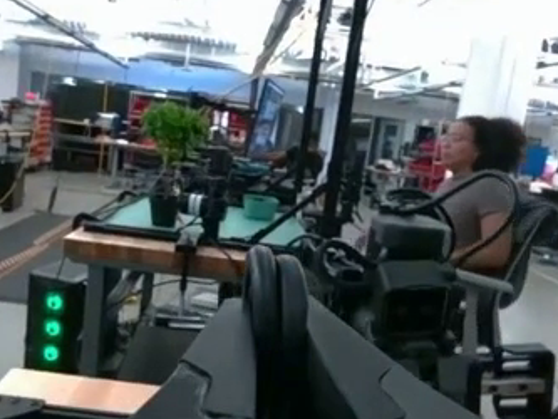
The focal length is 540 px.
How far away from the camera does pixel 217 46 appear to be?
211.07 inches

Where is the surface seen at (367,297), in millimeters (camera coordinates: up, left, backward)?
(-67, -66, -414)

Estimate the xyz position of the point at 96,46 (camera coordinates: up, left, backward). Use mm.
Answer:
(1612, 1811, -5275)

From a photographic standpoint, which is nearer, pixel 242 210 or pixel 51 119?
pixel 242 210

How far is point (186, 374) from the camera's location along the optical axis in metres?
0.07

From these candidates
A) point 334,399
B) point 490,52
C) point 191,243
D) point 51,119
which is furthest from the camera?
point 51,119

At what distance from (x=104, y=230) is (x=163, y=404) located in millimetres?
1645

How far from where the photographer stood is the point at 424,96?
5.29 m

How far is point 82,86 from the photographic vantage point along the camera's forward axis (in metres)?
5.41

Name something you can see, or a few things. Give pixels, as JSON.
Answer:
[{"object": "seated person", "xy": [480, 213]}]

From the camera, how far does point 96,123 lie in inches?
216.48

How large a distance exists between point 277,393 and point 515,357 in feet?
1.20

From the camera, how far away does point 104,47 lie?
17.352ft

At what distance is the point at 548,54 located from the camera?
512.7 centimetres

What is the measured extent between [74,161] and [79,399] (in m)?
5.35

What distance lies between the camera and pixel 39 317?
7.219 feet

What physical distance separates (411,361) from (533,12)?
17.694 feet

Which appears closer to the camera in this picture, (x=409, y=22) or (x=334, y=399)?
(x=334, y=399)
